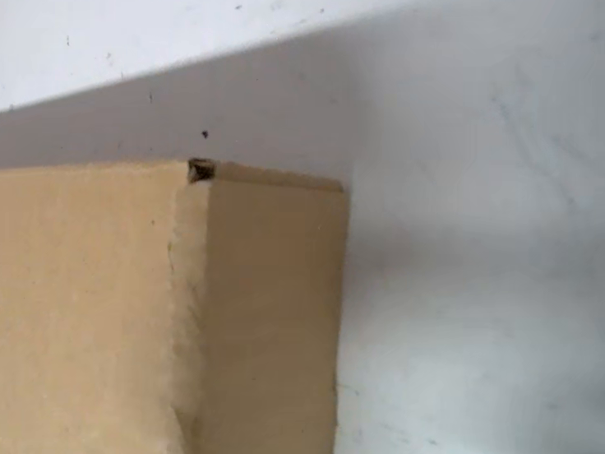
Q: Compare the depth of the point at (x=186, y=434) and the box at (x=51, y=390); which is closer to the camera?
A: The point at (x=186, y=434).
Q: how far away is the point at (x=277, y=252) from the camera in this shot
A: Approx. 5 inches.
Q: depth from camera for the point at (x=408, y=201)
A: Approx. 5 inches.
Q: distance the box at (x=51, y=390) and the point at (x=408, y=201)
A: Approx. 4 inches.
